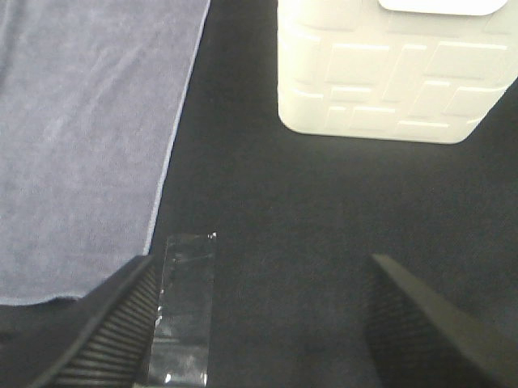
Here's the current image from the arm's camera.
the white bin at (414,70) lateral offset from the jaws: right: 0.142 m
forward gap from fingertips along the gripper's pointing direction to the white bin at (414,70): 0.264 m
